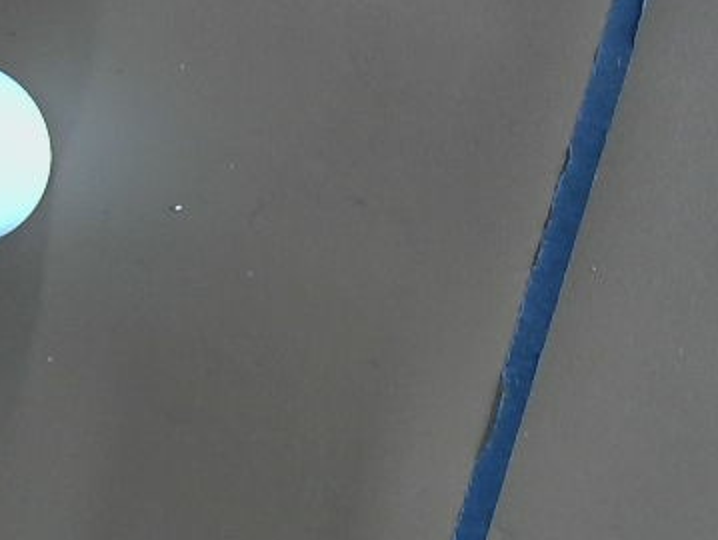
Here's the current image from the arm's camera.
From the viewpoint of this photo, the spot at pixel [541, 17] is 274 millimetres away.
Looking through the camera, the spot at pixel [65, 285] is about 304 millimetres away.
The z-distance from the camera to the spot at pixel [149, 231] is 298 millimetres.
Measured point to point, the spot at pixel [149, 231] and the spot at pixel [481, 347] are 112 millimetres apart.
The spot at pixel [359, 451] appears at a camera distance of 297 millimetres.
